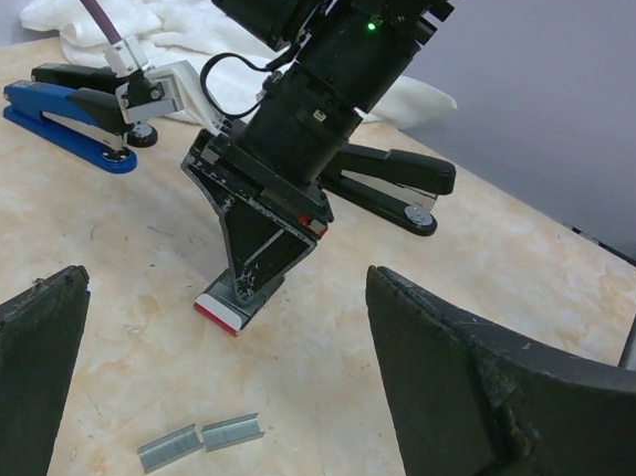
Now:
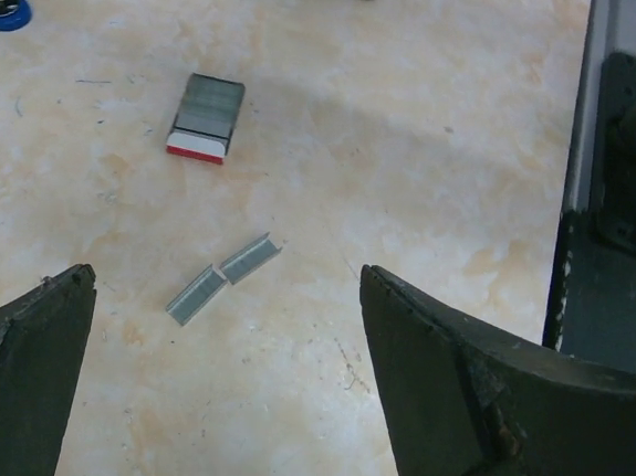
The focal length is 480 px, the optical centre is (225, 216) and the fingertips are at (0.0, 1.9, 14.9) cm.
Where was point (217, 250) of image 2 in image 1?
[205, 412]
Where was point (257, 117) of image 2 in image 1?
[285, 305]
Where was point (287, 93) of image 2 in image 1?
[319, 292]
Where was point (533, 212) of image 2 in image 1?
out of view
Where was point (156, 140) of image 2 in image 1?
[191, 296]
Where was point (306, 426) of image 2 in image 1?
out of view
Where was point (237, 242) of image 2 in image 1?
[226, 412]
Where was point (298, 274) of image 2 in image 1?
[271, 464]
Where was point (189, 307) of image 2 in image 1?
[159, 457]
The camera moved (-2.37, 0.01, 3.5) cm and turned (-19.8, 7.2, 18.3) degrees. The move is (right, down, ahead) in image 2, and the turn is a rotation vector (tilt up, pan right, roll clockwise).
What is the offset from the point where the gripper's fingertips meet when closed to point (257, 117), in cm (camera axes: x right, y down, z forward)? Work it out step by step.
Match in image 1: (285, 305)
Lens distortion: small
Corrected for the turn = (285, 305) rotated by (19.8, -7.2, -18.3) degrees = (223, 126)
Disparity in x = 223 − 257 = -34 px
Pixels from centre = 223 − 225 = -2 px
Depth = (focal length × move right − pixels from centre × move ahead) / disparity = (480 × (-2.37) − (-2) × 3.5) / (-34) = (-1137.6 − (-7)) / (-34) = -1130.6 / (-34) = 33.3 cm
Right of the camera = (x − centre x) × depth / focal length = (257 − 225) × 33.3 / 480 = 2.2 cm
Down from the camera = (y − centre y) × depth / focal length = (117 − 216) × 33.3 / 480 = -6.9 cm
Offset = (right, down, depth) − fingertips = (2.2, -6.9, 33.3) − (0.0, 1.9, 14.9) = (2.2, -8.8, 18.4) cm
Between the fingers? no
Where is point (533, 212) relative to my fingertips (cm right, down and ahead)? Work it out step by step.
Match in image 1: out of view, so can't triangulate
Estimated depth ≈ 31.7 cm
Right of the camera ≈ 20.6 cm
Down from the camera ≈ -0.3 cm
Offset = (right, down, depth) − fingertips = (20.6, -0.3, 31.7) − (0.0, 1.9, 14.9) = (20.6, -2.2, 16.8) cm
Between the fingers? no
